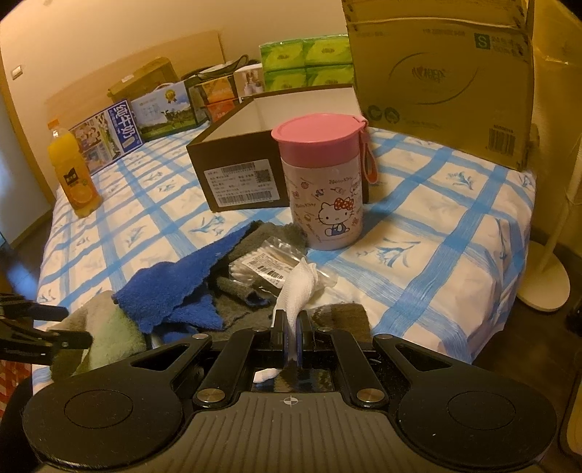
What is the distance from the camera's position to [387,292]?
25.3 centimetres

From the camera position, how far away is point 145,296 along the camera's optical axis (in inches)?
9.37

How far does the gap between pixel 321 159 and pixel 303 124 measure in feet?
0.184

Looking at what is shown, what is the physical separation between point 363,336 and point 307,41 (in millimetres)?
693

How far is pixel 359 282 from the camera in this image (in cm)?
27.1

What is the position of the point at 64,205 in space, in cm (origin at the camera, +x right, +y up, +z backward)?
(-76.0, 15.8, -67.5)

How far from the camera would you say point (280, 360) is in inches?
3.57

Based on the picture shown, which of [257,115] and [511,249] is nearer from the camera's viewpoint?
[511,249]

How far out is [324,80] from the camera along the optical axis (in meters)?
0.591

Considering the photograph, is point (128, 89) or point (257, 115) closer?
point (257, 115)

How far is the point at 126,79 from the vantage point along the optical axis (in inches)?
46.82

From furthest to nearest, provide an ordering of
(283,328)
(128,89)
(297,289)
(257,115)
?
(128,89) > (257,115) > (297,289) > (283,328)

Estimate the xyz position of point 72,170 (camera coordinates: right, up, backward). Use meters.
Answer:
(-0.536, 0.200, -0.490)

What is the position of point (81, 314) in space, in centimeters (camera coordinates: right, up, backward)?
(-24.2, -7.2, -24.1)

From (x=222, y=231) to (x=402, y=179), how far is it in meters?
0.288

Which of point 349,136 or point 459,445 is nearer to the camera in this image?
point 459,445

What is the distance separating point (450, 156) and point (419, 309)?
0.357 m

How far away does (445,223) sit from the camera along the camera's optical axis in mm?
305

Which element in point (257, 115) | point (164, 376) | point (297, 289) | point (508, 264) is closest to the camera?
point (164, 376)

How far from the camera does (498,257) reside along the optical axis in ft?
0.844

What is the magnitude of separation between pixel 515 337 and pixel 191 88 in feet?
4.668

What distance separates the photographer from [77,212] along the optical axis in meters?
0.548

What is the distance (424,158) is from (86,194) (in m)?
0.777
